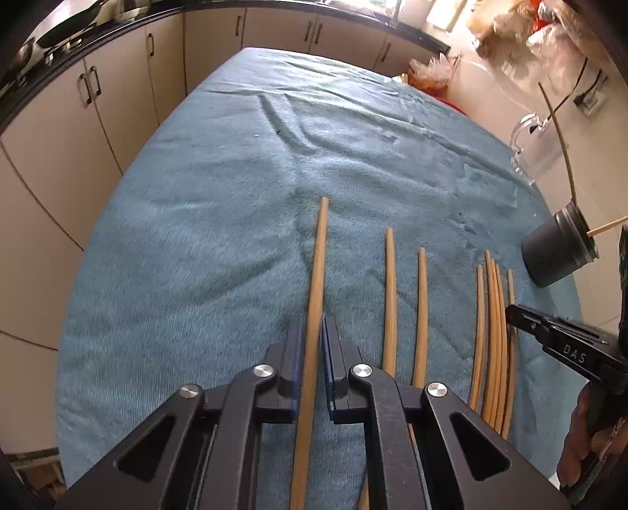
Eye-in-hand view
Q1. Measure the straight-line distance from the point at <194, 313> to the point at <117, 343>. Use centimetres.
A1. 5.2

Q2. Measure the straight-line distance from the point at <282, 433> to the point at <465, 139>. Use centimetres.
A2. 45.6

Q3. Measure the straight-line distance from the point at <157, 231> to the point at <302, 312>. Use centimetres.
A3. 10.3

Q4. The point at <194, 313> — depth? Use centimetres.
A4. 11.6

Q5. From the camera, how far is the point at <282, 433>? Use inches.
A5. 3.9

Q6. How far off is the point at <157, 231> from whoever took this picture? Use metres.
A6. 0.129

